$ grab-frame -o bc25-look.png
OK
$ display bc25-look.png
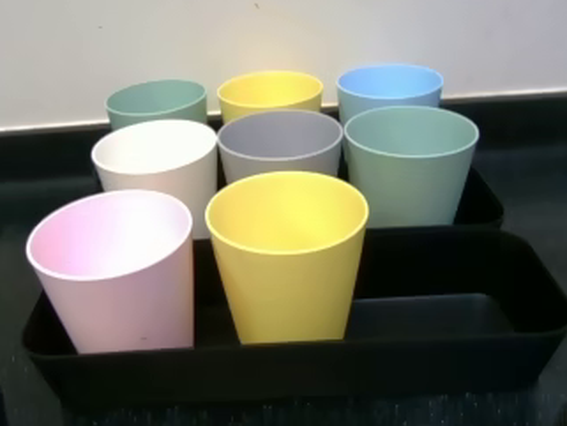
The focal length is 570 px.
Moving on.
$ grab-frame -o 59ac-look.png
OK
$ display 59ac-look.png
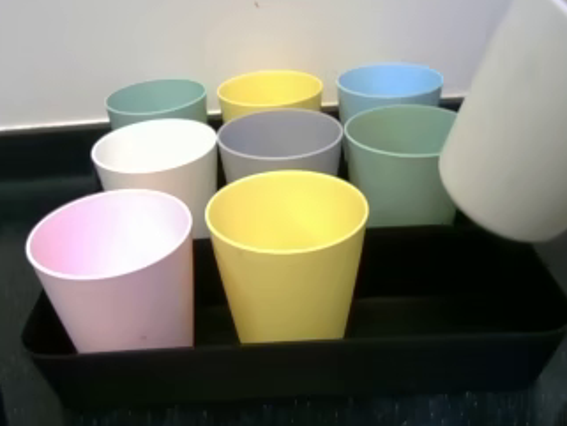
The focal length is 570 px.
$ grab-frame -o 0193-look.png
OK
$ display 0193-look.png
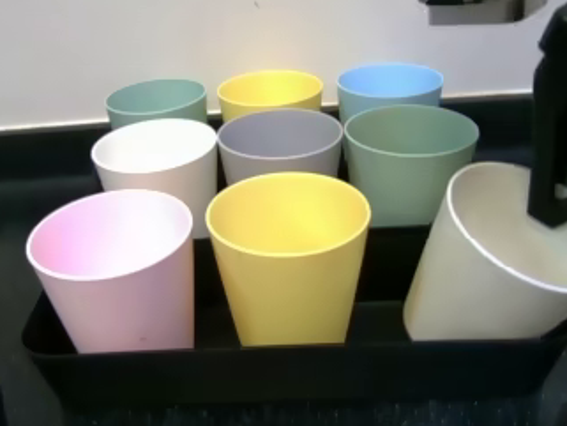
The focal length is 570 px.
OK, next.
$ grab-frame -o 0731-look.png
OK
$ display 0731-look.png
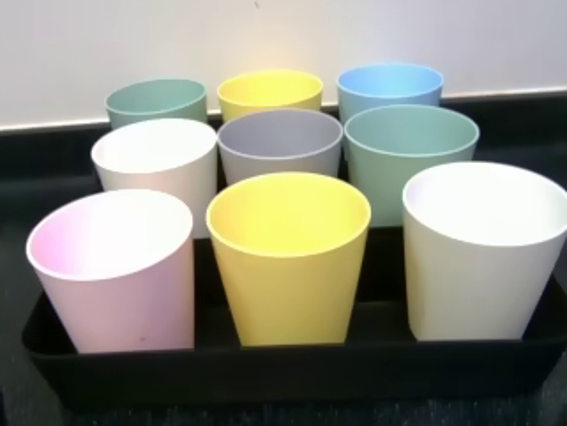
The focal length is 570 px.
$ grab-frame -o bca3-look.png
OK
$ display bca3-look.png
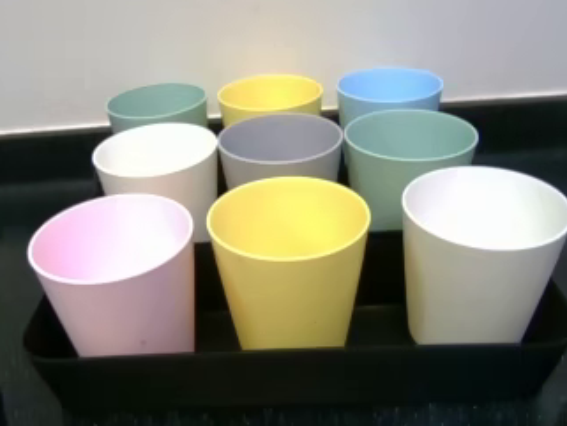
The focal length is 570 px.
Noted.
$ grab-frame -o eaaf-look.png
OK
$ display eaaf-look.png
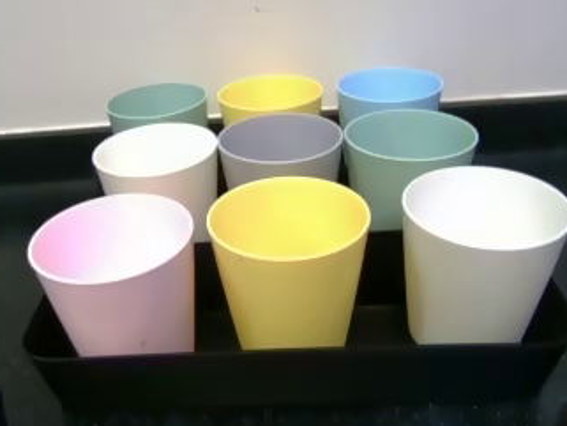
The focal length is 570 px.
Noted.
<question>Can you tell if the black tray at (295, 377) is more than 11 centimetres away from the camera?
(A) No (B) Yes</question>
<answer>B</answer>
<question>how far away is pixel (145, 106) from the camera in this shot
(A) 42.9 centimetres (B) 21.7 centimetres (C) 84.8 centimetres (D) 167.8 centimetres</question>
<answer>A</answer>
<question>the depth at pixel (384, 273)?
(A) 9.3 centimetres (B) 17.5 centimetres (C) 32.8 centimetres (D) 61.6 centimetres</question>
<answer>C</answer>
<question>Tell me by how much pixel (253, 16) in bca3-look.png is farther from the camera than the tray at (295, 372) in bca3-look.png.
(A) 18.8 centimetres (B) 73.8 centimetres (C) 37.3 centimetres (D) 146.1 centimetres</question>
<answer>A</answer>
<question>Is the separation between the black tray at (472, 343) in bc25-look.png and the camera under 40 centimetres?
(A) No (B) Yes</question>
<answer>B</answer>
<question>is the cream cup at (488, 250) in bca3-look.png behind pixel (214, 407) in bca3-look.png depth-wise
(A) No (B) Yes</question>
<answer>A</answer>
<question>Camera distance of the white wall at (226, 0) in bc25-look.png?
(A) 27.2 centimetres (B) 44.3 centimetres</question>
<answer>B</answer>
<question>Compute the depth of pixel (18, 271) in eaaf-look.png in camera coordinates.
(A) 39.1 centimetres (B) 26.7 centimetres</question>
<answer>A</answer>
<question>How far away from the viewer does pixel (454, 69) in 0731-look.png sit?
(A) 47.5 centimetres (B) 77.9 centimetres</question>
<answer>A</answer>
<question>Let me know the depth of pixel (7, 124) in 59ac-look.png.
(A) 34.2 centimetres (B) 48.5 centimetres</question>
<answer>B</answer>
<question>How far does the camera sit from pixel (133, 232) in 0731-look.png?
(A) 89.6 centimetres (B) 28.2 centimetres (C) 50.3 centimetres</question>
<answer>B</answer>
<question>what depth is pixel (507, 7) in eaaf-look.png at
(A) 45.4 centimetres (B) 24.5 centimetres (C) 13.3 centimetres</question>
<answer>A</answer>
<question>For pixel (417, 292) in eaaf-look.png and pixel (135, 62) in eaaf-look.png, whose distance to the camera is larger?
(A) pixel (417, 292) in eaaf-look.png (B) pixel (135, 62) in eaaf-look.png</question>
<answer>B</answer>
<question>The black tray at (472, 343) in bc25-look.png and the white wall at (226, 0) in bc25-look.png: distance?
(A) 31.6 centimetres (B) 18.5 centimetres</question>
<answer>A</answer>
